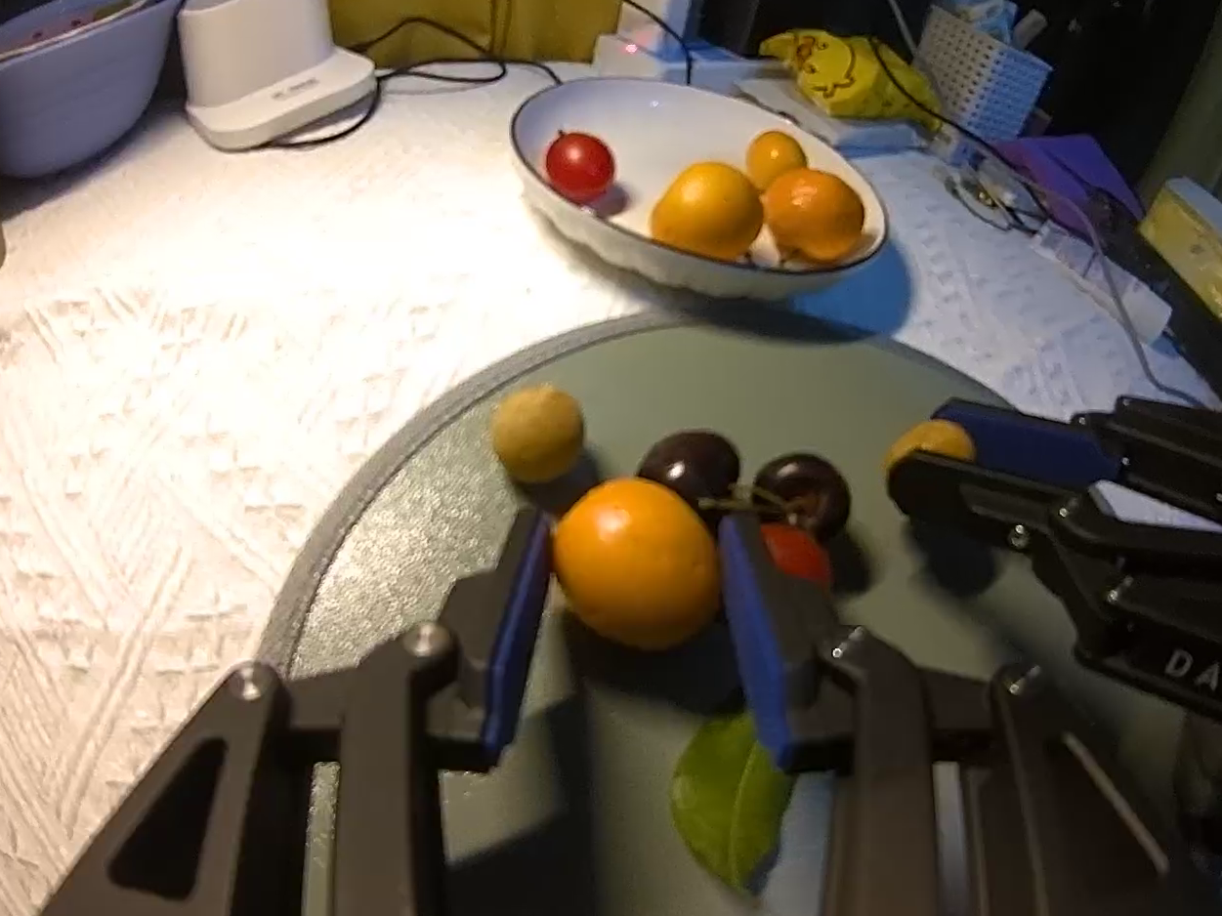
Would light from a torch held at the green leaf have to travel left or right across the picture to reach the pale yellow-brown fruit at pixel [538, 434]?
Left.
If I'm looking into the lens and want the pale yellow-brown fruit at pixel [538, 434] moved next to the green leaf, do I move it to my right or left?
Left.
